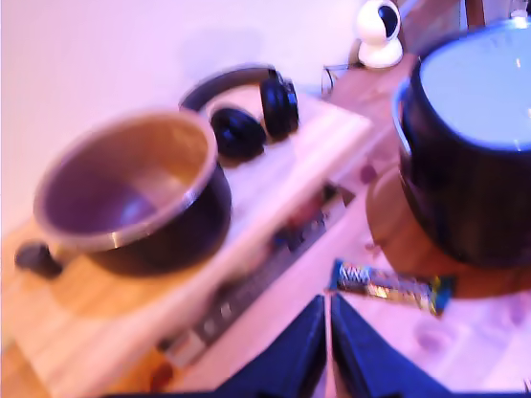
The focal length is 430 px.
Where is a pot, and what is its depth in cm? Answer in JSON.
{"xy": [137, 198], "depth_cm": 47.2}
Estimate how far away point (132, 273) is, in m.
0.423
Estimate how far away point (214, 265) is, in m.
0.469
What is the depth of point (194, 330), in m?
0.467
